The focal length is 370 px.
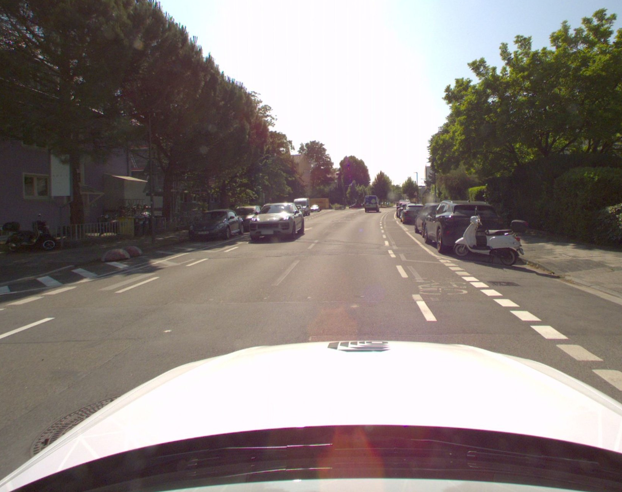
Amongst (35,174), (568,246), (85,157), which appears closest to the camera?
(568,246)

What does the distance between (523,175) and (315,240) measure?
988 cm

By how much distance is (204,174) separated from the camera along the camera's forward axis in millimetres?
25476

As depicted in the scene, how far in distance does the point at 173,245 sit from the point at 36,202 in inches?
399

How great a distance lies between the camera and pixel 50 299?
7.24 metres

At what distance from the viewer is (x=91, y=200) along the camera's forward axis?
25.9 metres

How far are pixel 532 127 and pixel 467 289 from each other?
12.1 m

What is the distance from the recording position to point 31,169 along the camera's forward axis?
835 inches

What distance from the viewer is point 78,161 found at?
14.2 metres

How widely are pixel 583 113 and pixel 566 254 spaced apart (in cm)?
712

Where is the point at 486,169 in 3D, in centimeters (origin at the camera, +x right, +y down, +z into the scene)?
(934, -397, 1846)

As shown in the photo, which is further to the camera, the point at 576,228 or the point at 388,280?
the point at 576,228

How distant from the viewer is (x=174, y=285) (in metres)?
7.81

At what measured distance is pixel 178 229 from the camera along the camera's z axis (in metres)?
24.7

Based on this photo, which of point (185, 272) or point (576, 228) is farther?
point (576, 228)

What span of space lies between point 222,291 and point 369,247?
22.1ft

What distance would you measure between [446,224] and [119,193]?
23932 millimetres

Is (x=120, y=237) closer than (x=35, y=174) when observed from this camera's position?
Yes

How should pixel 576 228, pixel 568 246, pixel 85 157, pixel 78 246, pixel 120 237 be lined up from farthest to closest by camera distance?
pixel 120 237 > pixel 78 246 > pixel 85 157 > pixel 576 228 > pixel 568 246

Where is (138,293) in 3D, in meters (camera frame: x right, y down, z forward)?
(-3.10, 0.80, 7.30)

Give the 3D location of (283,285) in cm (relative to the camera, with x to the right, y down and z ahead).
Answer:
(-49, 71, 730)

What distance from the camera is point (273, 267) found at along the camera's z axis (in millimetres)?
9319

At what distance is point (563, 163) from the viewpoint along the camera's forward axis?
40.9 feet
